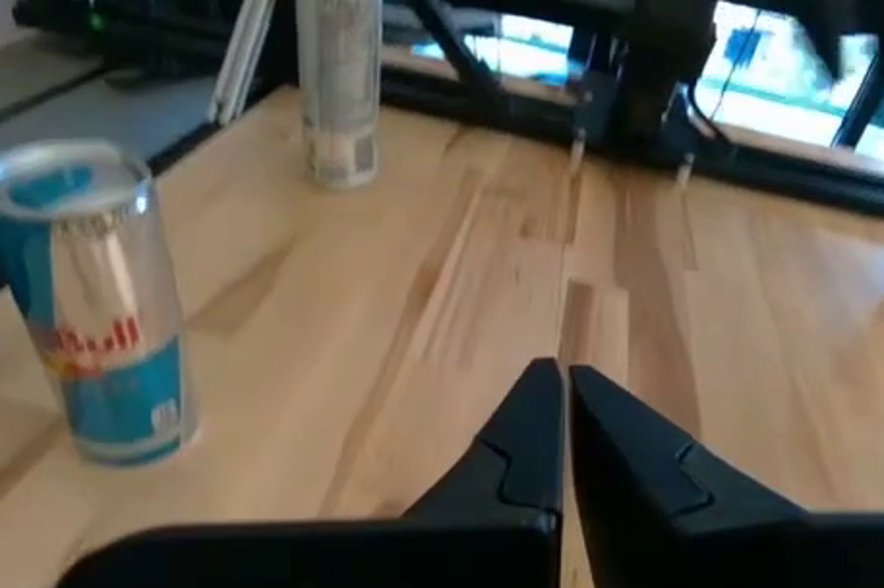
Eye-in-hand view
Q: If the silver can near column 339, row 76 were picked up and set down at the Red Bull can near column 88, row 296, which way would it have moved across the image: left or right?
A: left
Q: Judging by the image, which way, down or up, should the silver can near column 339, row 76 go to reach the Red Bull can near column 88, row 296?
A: down
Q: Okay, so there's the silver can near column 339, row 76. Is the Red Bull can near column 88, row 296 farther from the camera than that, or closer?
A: closer
